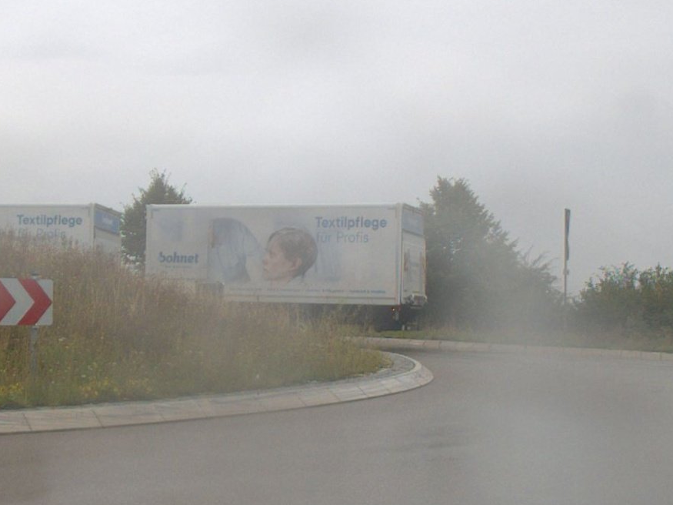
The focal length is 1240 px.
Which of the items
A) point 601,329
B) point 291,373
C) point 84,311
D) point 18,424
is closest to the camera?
point 18,424

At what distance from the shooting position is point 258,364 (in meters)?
16.3

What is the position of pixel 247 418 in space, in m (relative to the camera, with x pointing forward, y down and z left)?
(13.20, 1.68, 0.96)

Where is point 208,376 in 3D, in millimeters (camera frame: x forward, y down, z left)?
(14621, 1391, 1524)

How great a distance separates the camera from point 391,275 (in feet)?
106

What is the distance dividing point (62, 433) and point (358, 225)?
21.5 meters

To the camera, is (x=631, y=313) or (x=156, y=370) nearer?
(x=156, y=370)

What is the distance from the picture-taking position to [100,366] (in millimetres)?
13789

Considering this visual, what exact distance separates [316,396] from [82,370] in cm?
282

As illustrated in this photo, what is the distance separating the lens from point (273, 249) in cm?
3325

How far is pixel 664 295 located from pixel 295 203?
19683mm

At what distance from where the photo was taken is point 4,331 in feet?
44.8

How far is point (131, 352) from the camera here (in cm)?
1400

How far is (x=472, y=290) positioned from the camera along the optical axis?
4253 centimetres

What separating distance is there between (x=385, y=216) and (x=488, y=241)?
12.6 m

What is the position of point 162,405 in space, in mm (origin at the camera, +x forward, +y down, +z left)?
(12800, 1512, 1809)

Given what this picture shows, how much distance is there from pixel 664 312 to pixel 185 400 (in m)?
34.7

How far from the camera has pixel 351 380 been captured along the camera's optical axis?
16.6 metres

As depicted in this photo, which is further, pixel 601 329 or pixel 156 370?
pixel 601 329

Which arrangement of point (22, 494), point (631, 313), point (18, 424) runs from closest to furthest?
point (22, 494)
point (18, 424)
point (631, 313)

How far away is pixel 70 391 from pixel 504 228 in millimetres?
32234

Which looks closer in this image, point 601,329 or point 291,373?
point 291,373

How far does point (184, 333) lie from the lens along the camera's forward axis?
17.0m
